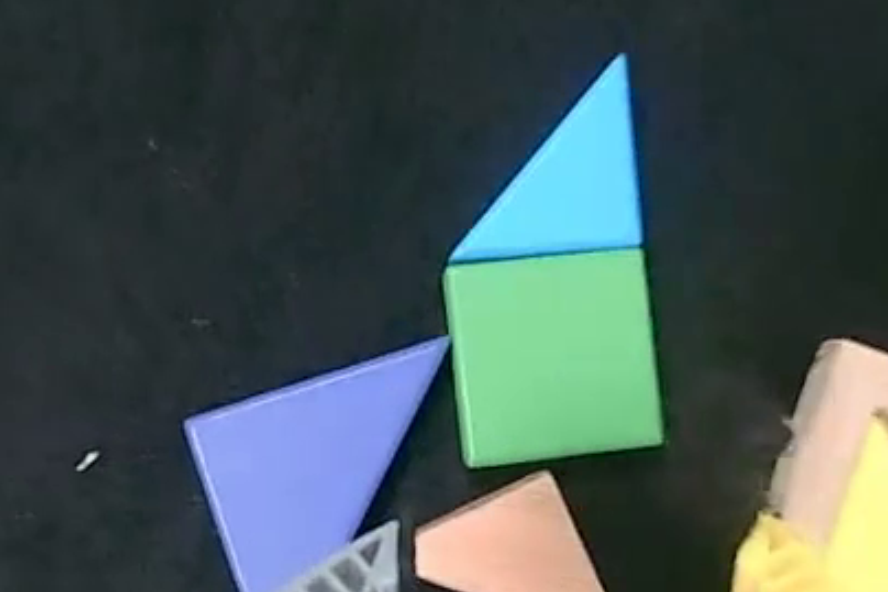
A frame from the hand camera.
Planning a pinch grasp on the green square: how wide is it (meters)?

About 0.033 meters across.

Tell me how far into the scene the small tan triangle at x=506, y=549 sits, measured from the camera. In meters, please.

0.165 meters or so.

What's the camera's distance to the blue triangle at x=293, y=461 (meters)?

Estimated at 0.163 meters.

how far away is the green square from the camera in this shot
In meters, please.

Looks like 0.165 meters.

